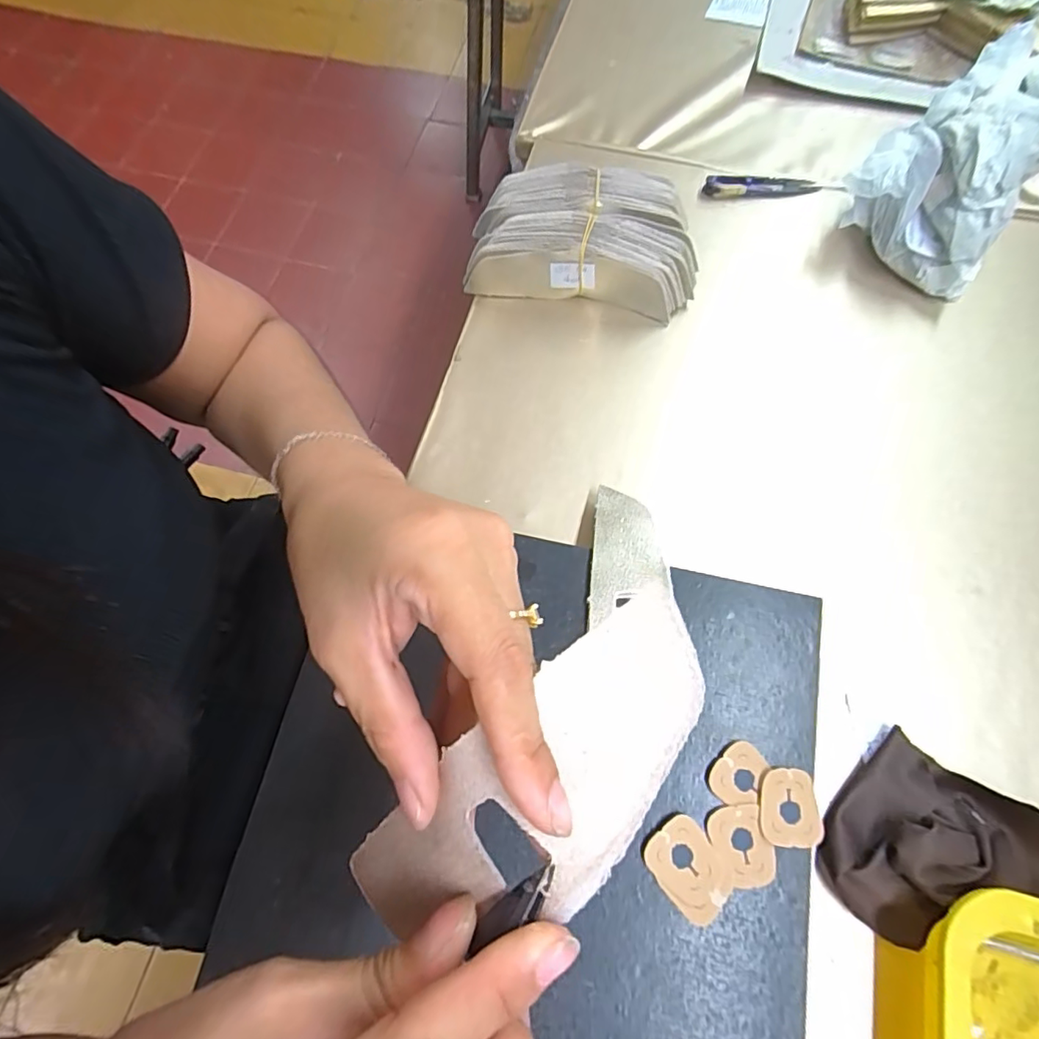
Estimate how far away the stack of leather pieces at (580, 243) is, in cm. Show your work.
Edge pixels: (472, 231), (697, 264)
Actual size ≈ 18.5 cm
Size in the image = √((697 - 472)² + (264 - 231)²) = 227 px
Focal length ≈ 540 px
Depth = focal length × actual size / size in the image = 540 × 18.5 / 227 = 44.0 cm
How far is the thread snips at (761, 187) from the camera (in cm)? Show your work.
Edge pixels: (701, 187), (822, 187)
Actual size ≈ 10.8 cm
Size in the image = 822 - 701 = 121 px
Depth = focal length × actual size / size in the image = 540 × 10.8 / 121 = 48.2 cm
